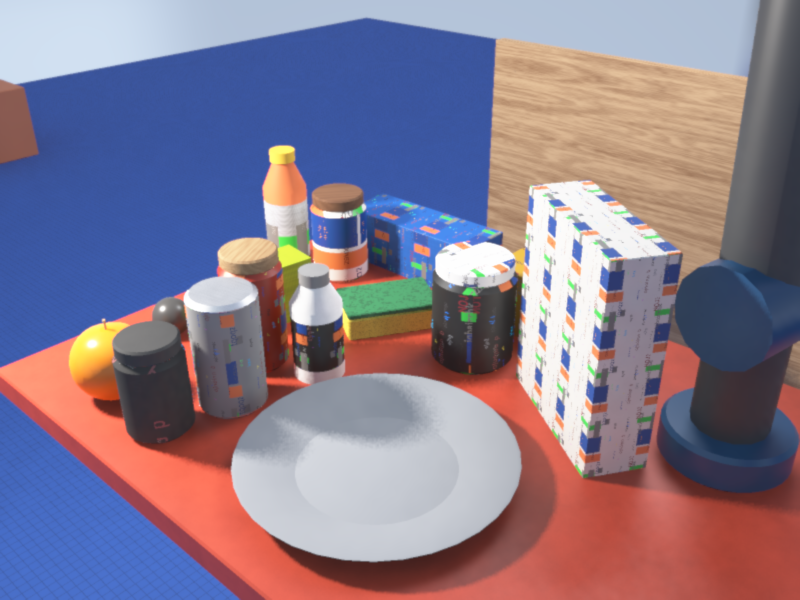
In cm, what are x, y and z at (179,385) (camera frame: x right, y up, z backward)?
(-19.5, -7.6, -73.1)

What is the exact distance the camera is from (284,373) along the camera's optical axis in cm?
84.9

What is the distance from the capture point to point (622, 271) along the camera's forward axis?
2.011 feet

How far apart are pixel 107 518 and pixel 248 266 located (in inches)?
45.39

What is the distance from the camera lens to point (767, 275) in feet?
2.022

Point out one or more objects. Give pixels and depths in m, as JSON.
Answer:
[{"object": "can", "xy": [227, 346], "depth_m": 0.739}, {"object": "jar", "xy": [340, 231], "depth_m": 0.988}]

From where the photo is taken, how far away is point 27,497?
5.836 feet

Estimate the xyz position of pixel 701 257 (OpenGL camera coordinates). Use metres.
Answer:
(0.442, 0.062, -1.212)

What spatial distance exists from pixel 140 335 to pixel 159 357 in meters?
0.033

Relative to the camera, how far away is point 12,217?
10.324ft

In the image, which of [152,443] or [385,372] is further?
[385,372]

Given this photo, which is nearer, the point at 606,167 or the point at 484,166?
the point at 606,167

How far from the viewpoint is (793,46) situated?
1.795 feet

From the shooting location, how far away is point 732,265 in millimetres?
624

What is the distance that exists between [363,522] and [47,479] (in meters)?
1.412

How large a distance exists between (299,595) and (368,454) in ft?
0.524

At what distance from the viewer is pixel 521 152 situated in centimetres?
136.6

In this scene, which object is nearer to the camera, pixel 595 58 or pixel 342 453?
pixel 342 453
